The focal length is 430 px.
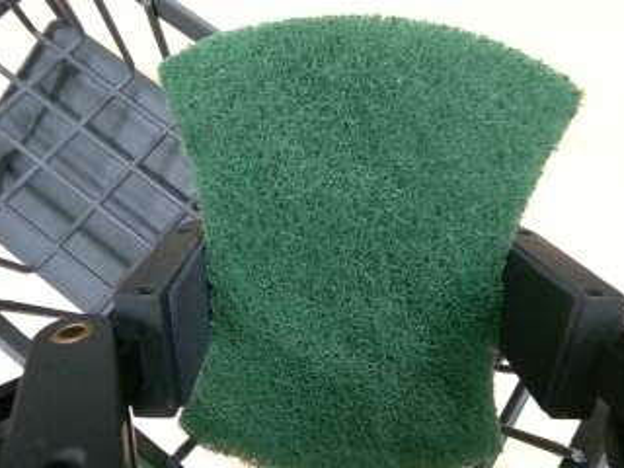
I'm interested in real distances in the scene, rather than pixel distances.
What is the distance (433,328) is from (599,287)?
2.7 cm

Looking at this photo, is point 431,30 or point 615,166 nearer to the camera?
point 431,30

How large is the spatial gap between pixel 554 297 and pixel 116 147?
0.176 metres

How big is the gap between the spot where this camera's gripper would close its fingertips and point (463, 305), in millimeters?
41

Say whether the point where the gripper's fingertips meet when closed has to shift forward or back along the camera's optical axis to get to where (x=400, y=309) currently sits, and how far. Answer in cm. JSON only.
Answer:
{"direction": "back", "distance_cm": 3.8}

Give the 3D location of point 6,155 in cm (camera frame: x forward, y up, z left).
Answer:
(18.1, 3.4, 13.1)

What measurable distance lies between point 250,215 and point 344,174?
18mm

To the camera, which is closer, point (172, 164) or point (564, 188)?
point (172, 164)

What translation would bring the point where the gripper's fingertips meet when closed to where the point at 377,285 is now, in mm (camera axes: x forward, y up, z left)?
(-39, -2, -2)

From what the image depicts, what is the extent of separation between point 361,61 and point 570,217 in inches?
7.87

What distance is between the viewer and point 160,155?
0.185 meters

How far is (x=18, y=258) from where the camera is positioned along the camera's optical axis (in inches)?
7.41

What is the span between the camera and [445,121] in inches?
2.58

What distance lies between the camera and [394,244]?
0.071 m

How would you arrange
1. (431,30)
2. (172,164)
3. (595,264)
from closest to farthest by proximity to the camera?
(431,30) < (172,164) < (595,264)

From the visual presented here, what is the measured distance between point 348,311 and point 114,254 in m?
0.141

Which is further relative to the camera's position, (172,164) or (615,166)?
(615,166)

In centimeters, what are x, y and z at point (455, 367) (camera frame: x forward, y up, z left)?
(7.7, -2.4, -2.6)

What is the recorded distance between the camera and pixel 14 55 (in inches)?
8.62

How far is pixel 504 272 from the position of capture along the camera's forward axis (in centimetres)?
8.0

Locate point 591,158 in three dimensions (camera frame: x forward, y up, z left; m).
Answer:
(0.229, 0.041, -0.152)

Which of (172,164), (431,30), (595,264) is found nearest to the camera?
(431,30)

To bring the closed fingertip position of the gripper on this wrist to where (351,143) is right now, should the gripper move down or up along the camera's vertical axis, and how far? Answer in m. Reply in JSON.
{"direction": "up", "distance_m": 0.021}

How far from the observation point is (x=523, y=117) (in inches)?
2.61

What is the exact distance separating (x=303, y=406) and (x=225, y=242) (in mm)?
34

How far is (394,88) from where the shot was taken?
65mm

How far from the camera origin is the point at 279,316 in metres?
0.077
